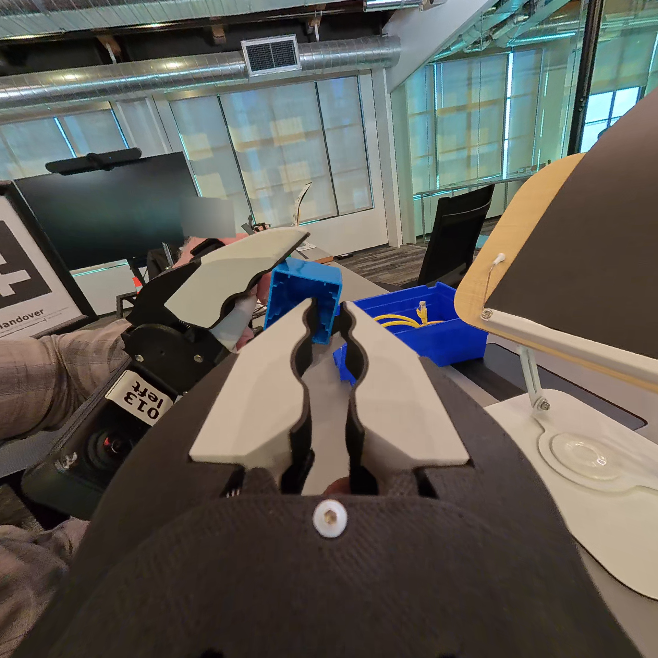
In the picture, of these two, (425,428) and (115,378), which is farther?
(115,378)

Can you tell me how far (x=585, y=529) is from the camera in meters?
0.262

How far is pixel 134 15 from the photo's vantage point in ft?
7.413

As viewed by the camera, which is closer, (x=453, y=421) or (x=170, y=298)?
(x=453, y=421)

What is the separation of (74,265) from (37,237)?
3456mm

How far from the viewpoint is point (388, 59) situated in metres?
3.908

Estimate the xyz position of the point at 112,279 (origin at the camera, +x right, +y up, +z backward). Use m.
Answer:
(-3.139, 0.712, -3.998)

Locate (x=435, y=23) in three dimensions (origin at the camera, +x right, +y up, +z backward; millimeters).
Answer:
(1231, 3533, -3193)

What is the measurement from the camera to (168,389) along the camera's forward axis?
0.200 metres

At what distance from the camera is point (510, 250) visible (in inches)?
13.57

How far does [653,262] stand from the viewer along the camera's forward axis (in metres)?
0.234

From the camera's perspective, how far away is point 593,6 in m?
1.095

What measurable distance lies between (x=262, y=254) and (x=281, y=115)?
5.487 metres

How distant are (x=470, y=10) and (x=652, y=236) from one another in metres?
4.163

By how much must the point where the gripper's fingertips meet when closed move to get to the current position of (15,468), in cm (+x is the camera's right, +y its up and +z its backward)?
(-50.6, -24.1, -29.3)

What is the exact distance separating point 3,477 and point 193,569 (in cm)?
66.4

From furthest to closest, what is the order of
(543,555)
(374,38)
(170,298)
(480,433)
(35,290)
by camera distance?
1. (374,38)
2. (35,290)
3. (170,298)
4. (480,433)
5. (543,555)

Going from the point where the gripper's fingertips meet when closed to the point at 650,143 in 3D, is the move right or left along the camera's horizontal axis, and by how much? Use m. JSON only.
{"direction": "right", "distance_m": 0.333}

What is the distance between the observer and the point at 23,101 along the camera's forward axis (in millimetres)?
3128

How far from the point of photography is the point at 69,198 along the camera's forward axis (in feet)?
9.642

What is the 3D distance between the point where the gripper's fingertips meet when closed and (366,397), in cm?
8.2

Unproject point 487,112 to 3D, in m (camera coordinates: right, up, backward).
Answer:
(2.767, 3.776, -4.808)

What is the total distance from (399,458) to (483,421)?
0.086 feet

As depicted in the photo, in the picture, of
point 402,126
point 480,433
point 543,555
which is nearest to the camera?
point 543,555

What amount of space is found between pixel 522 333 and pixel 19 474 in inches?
29.81

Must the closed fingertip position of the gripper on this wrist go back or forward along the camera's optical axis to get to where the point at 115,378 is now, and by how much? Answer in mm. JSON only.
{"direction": "forward", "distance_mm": 23}

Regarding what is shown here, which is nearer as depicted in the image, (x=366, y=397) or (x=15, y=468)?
(x=366, y=397)
